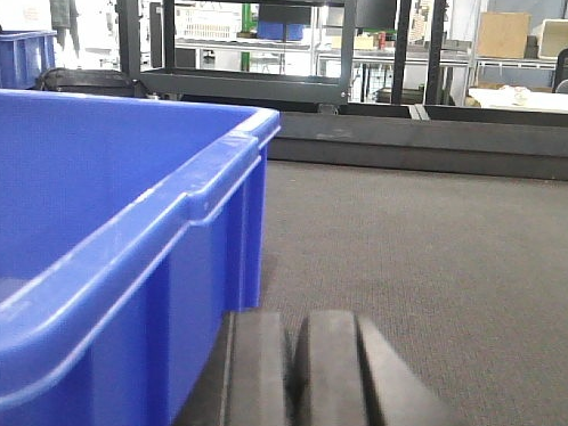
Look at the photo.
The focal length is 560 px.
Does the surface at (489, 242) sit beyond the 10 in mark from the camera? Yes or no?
yes
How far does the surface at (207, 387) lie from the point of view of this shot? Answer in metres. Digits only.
0.089
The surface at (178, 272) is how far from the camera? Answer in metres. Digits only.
0.243
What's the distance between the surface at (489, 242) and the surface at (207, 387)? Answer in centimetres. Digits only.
64.4
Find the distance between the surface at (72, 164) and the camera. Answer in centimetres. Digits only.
46.4
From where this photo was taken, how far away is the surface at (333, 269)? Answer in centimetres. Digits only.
58.9
